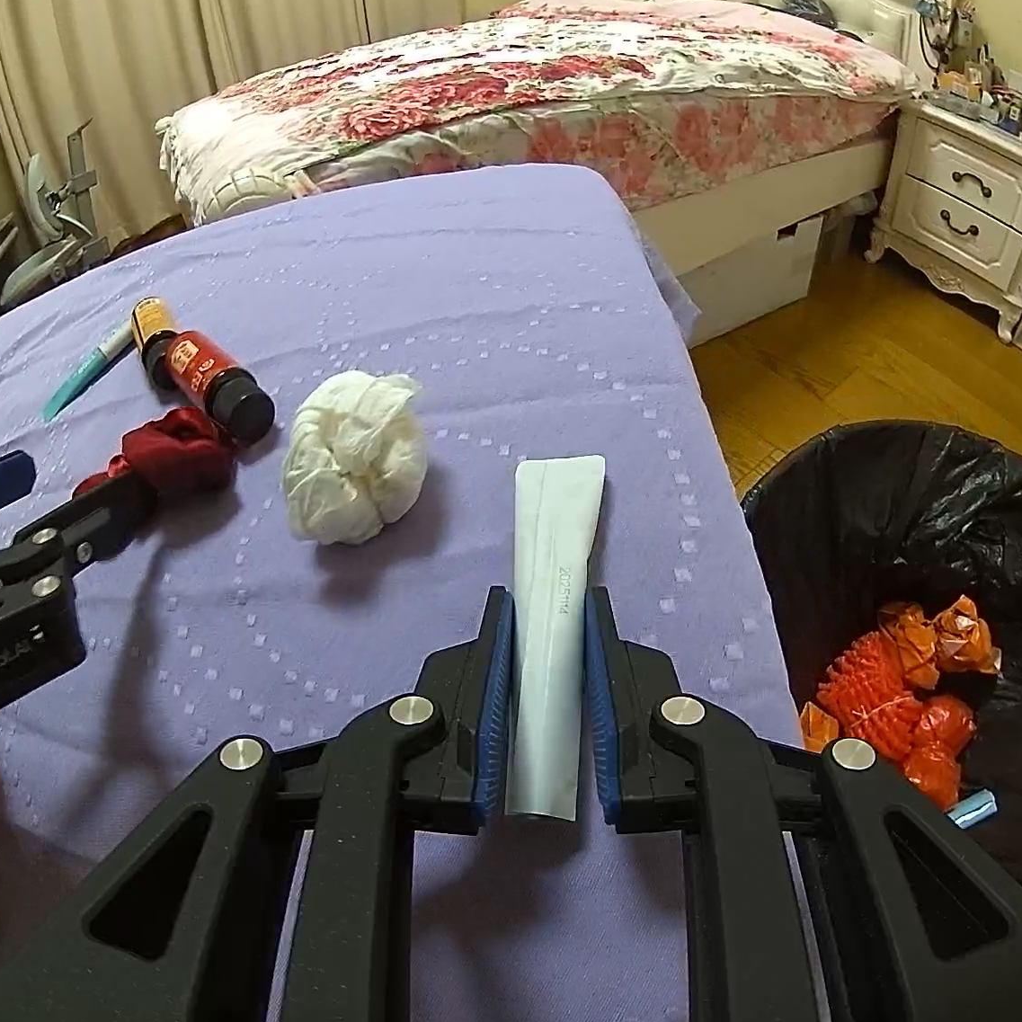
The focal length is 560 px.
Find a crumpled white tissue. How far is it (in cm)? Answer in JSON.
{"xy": [354, 469], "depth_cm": 13.0}
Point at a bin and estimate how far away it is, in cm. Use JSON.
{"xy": [954, 518], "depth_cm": 24.7}
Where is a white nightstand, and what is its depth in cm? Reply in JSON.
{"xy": [971, 202], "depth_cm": 105.3}
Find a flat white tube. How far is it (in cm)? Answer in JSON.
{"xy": [553, 607], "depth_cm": 12.1}
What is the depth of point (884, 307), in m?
1.282
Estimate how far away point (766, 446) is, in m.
0.996
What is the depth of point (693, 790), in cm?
6.4
